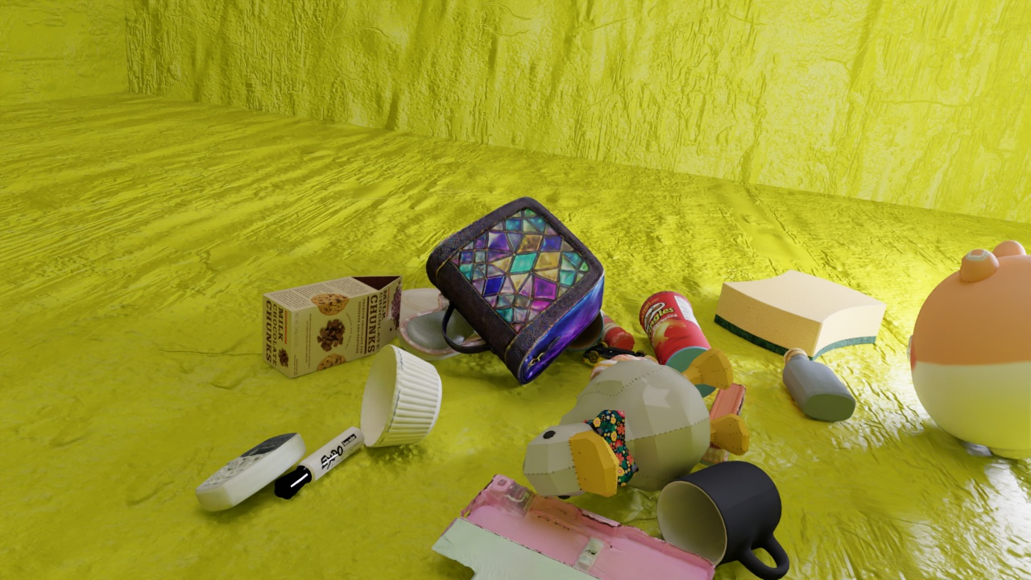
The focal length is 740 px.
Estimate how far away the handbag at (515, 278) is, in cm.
102.7
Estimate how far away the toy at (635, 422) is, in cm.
78.0
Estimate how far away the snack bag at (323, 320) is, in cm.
102.9
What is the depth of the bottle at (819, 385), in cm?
108.2
